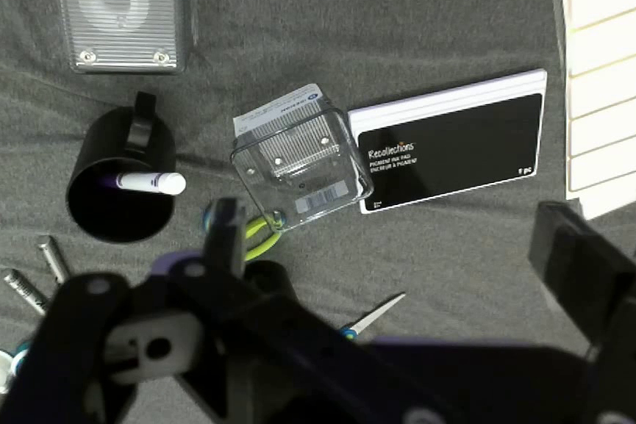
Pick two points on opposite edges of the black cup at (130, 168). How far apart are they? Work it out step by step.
Actual span ≈ 13.2 cm
Opposite edges: (105, 242), (155, 96)
Apparent span = √((155 - 105)² + (242 - 96)²) = 154 px
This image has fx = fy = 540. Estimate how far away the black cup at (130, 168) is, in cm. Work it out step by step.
Distance = focal length × actual span / apparent span = 540 × 13.2 / 154 = 46.3 cm
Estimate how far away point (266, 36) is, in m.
0.479
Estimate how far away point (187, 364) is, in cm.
11.6
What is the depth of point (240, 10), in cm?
46.2
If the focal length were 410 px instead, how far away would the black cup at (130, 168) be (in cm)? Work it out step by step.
Distance = focal length × actual span / apparent span = 410 × 13.2 / 154 = 35.1 cm
